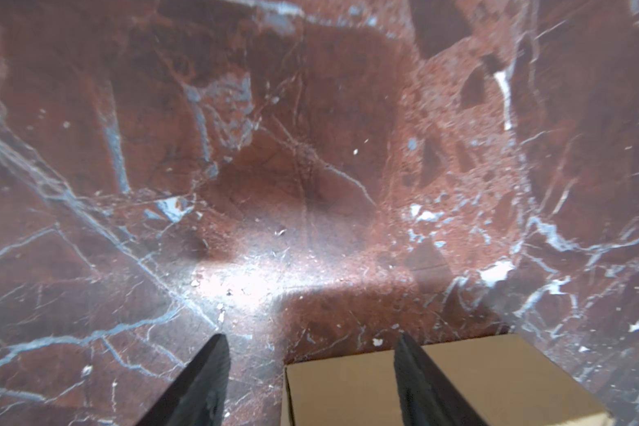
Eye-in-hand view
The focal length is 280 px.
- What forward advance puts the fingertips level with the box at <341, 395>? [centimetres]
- 1.4 centimetres.
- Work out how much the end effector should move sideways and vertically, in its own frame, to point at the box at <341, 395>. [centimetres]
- Right by 1.5 centimetres / down by 5.0 centimetres.
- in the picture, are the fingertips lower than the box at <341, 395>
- No.
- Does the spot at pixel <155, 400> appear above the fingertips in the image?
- No.
